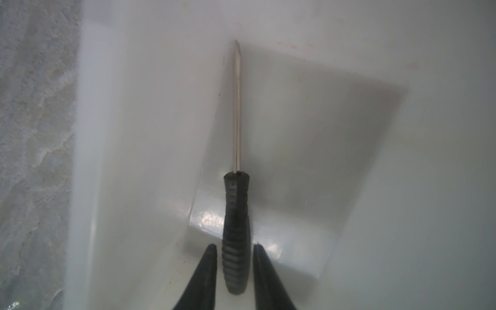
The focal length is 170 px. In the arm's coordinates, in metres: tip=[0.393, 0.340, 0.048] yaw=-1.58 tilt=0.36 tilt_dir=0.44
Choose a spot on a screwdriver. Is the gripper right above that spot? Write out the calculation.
Screwdriver: pixel (235, 271)
Spot straight below the gripper: (243, 249)
Error right in the image ≈ -0.004 m
Error up in the image ≈ -0.012 m
Image right, in the arm's axes = (cos(yaw), sin(yaw)) = (cos(-1.58), sin(-1.58)) = (-0.009, -1.000)
Image up, in the arm's axes = (-sin(yaw), cos(yaw)) = (1.000, -0.009)
Move = error right · image right + error up · image up = -0.004 · (-0.009, -1.000) + (-0.012) · (1.000, -0.009) = (-0.012, 0.004) m
Target = tip + move = (0.393, 0.340) + (-0.012, 0.004) = (0.381, 0.344) m
Length of the move = √((-0.012)² + 0.004²) = 0.013 m
Lined up (within 0.02 m)? 0.013 < 0.02, so yes
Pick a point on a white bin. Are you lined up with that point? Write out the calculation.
White bin: pixel (369, 80)
Spot straight below the gripper: (243, 249)
Error right in the image ≈ 0.065 m
Error up in the image ≈ 0.088 m
Image right, in the arm's axes = (cos(yaw), sin(yaw)) = (cos(-1.58), sin(-1.58)) = (-0.009, -1.000)
Image up, in the arm's axes = (-sin(yaw), cos(yaw)) = (1.000, -0.009)
Move = error right · image right + error up · image up = 0.065 · (-0.009, -1.000) + 0.088 · (1.000, -0.009) = (0.087, -0.066) m
Target = tip + move = (0.393, 0.340) + (0.087, -0.066) = (0.480, 0.274) m
Length of the move = √(0.087² + (-0.066)²) = 0.109 m
Lined up (within 0.02 m)? 0.109 ≥ 0.02, so no
